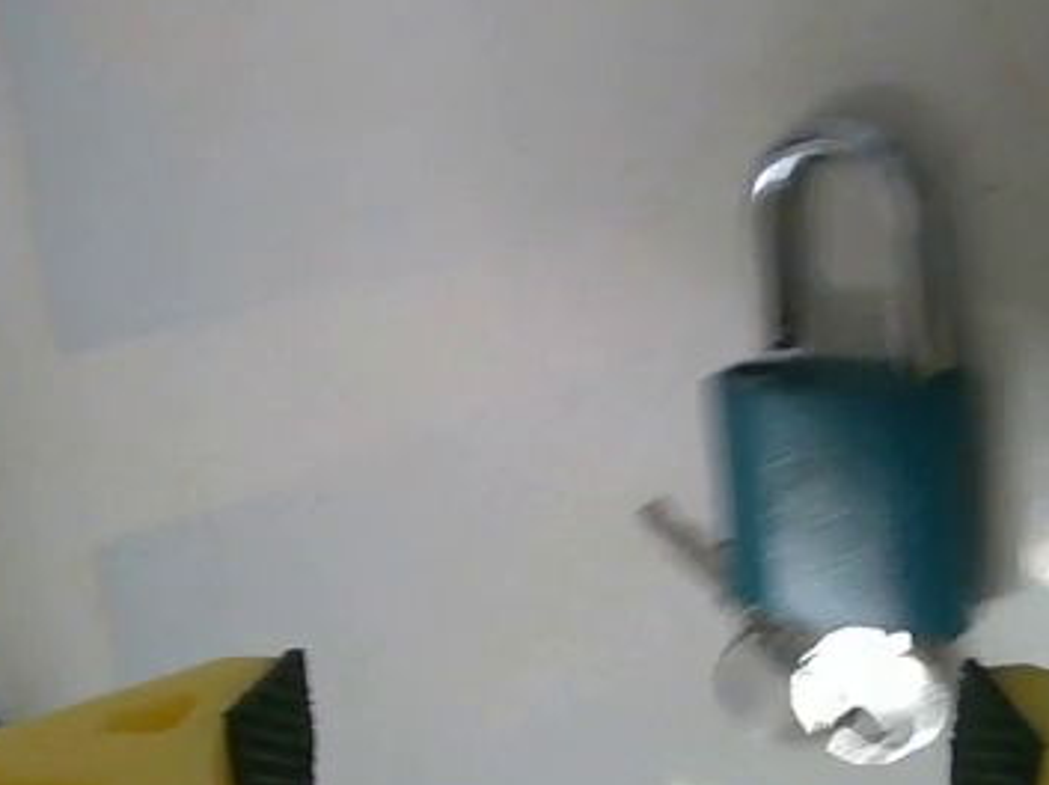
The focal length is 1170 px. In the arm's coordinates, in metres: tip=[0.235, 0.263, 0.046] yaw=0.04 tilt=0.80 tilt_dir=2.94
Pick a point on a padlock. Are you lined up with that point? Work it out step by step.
Padlock: at (842, 480)
Spot straight below the gripper: (837, 591)
Error right in the picture ≈ -0.001 m
Error up in the picture ≈ 0.011 m
Picture right, in the arm's axes = (cos(yaw), sin(yaw)) = (cos(0.04), sin(0.04)) = (0.999, 0.040)
Picture up, in the arm's axes = (-sin(yaw), cos(yaw)) = (-0.040, 0.999)
Move = error right × picture right + error up × picture up = -0.001 × (0.999, 0.040) + 0.011 × (-0.040, 0.999) = (-0.001, 0.011) m
Target = tip + move = (0.235, 0.263) + (-0.001, 0.011) = (0.234, 0.274) m
Length of the move = √((-0.001)² + 0.011²) = 0.011 m
Lined up (within 0.02 m)? 0.011 < 0.02, so yes
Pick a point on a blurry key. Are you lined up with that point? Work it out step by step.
Blurry key: at (866, 694)
Spot straight below the gripper: (837, 591)
Error right in the picture ≈ 0.001 m
Error up in the picture ≈ -0.014 m
Picture right, in the arm's axes = (cos(yaw), sin(yaw)) = (cos(0.04), sin(0.04)) = (0.999, 0.040)
Picture up, in the arm's axes = (-sin(yaw), cos(yaw)) = (-0.040, 0.999)
Move = error right × picture right + error up × picture up = 0.001 × (0.999, 0.040) + (-0.014) × (-0.040, 0.999) = (0.002, -0.014) m
Target = tip + move = (0.235, 0.263) + (0.002, -0.014) = (0.237, 0.249) m
Length of the move = √(0.002² + (-0.014)²) = 0.014 m
Lined up (within 0.02 m)? 0.014 < 0.02, so yes
